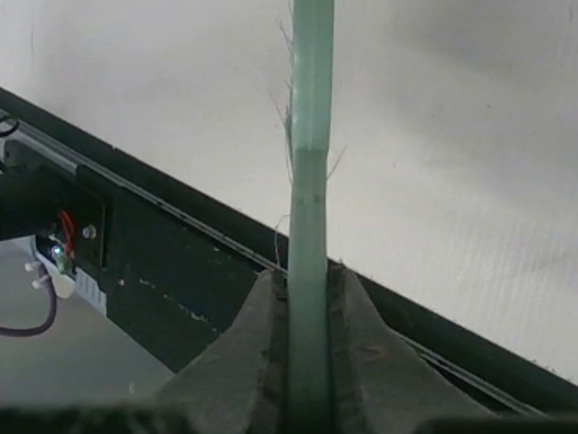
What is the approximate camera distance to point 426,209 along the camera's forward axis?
36.9cm

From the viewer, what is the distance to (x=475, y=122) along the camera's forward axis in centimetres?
33.9

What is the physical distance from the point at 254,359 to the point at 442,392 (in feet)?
0.09

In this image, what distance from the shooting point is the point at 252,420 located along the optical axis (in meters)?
0.07

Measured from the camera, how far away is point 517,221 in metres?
0.33

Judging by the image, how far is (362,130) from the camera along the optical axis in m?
0.39

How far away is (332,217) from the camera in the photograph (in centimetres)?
41.9

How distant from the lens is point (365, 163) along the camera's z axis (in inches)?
15.49

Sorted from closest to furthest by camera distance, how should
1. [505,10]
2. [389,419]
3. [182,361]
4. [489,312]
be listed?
[389,419] → [505,10] → [489,312] → [182,361]

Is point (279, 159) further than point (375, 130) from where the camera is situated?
Yes

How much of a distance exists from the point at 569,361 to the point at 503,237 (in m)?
0.07

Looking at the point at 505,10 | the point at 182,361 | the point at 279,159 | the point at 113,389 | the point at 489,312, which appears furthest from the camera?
the point at 113,389

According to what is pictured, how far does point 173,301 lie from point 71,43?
0.816 feet

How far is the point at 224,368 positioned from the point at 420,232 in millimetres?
297

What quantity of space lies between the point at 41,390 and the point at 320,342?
0.74 metres

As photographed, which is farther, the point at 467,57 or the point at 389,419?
the point at 467,57

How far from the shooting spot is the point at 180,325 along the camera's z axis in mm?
553

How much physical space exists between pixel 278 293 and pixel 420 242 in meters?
0.26

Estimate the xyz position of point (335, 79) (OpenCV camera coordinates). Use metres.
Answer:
(0.028, -0.082, 0.399)

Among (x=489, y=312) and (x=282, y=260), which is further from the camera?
(x=282, y=260)

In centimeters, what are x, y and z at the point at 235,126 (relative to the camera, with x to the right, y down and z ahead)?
(-3.6, -6.3, 46.8)

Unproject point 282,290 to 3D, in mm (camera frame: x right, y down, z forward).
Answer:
(-1, 13, 123)

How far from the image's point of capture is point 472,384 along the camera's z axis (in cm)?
37.2
